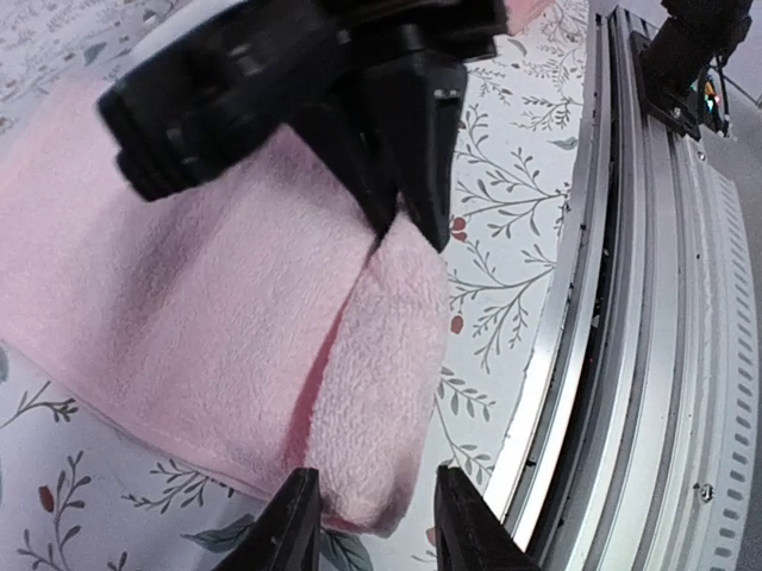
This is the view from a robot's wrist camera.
1. Estimate the straight-line distance from the gripper tips to the pink towel at (231,318). I need it in inches.
3.5 in.
